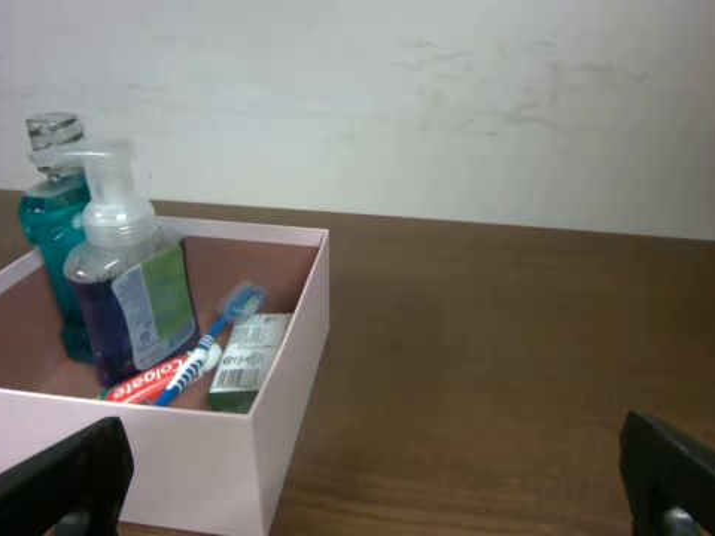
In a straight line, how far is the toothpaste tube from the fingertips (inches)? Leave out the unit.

10.7

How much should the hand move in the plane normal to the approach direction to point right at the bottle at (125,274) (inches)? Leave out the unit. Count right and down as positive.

[-5.9, 2.3]

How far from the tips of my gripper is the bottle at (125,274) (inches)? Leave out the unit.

10.1

